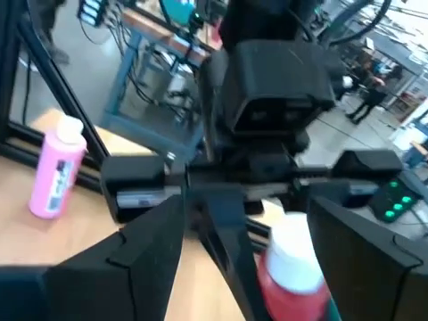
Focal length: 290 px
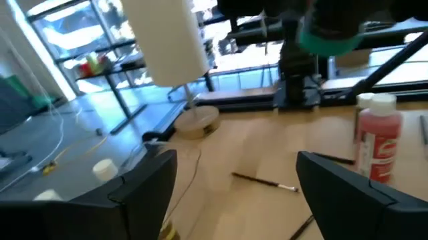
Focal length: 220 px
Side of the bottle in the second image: right.
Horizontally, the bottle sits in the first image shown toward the left.
